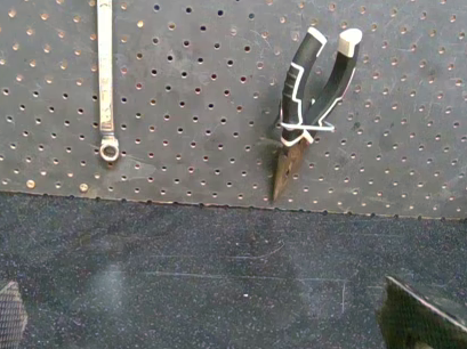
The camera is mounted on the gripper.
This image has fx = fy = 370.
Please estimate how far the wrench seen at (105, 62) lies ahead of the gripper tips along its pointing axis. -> 245mm
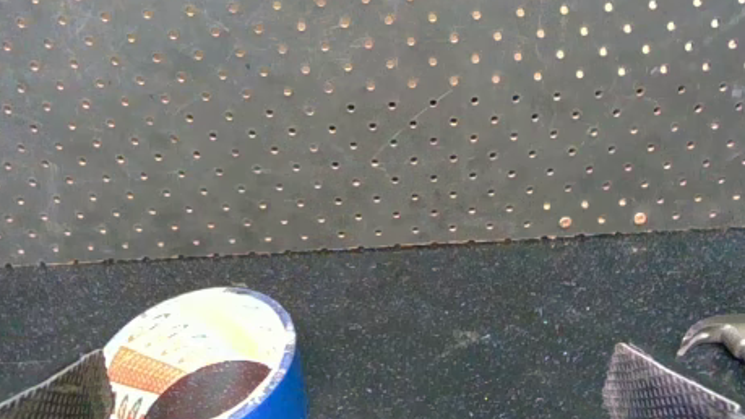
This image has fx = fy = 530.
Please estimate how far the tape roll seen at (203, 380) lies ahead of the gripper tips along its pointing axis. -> 124mm
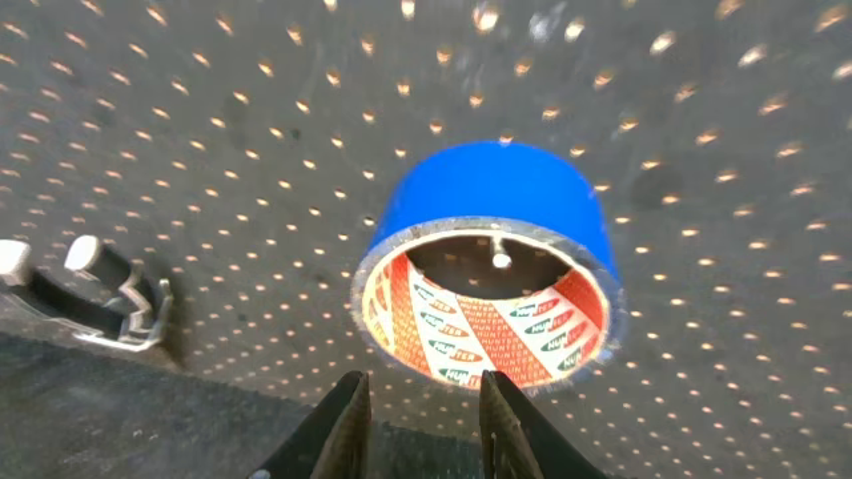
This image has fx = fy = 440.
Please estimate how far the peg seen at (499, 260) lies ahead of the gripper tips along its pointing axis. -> 88mm
